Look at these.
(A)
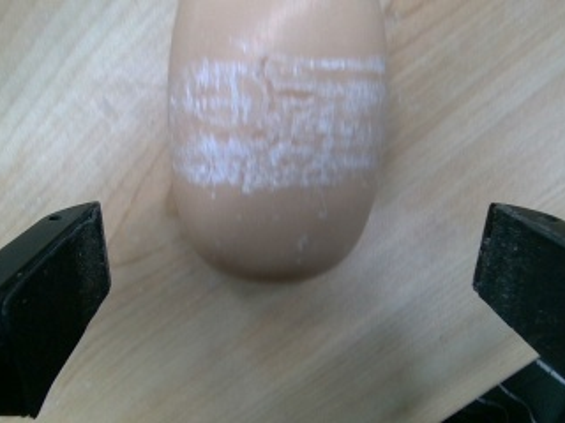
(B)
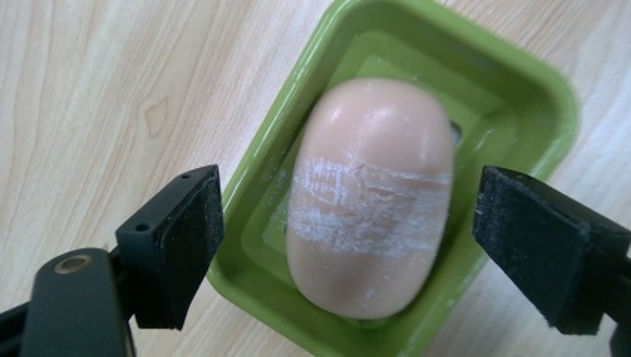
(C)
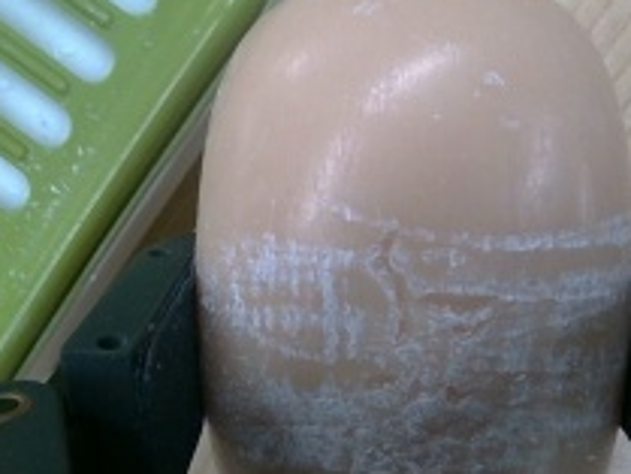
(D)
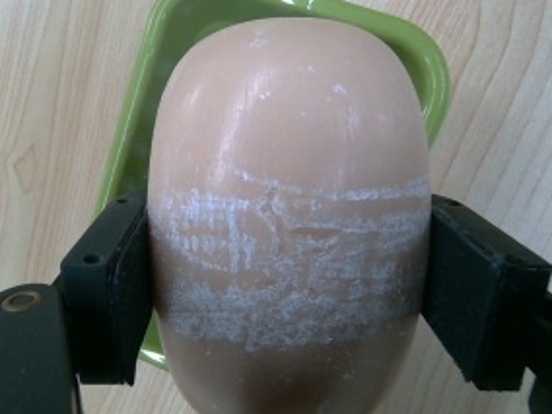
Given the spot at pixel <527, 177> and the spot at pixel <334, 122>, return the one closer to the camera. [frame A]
The spot at pixel <334, 122>.
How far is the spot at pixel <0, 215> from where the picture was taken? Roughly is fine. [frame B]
0.17 m.
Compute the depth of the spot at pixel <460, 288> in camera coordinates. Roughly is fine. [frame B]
0.11 m.
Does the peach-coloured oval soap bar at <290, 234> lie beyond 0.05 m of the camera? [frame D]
Yes.
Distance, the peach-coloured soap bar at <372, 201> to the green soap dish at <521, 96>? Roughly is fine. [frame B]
0.06 m.
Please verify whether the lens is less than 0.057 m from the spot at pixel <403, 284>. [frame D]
No.
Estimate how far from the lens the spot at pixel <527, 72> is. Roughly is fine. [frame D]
0.15 m.
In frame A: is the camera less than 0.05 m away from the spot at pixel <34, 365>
No.
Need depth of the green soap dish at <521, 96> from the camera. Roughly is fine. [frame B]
0.11 m.
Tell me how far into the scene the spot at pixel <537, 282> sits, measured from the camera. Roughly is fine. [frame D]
0.07 m.
